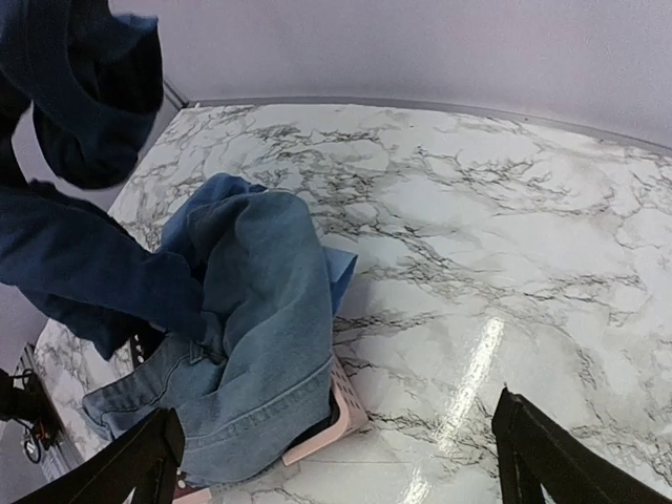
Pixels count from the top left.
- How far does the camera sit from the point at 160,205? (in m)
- 0.629 meters
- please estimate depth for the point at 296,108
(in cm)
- 59.4 centimeters
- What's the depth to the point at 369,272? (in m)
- 0.387 meters
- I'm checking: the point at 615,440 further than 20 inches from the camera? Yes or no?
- no
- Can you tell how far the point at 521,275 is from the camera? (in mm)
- 316 millimeters
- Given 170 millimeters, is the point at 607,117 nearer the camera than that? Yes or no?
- no
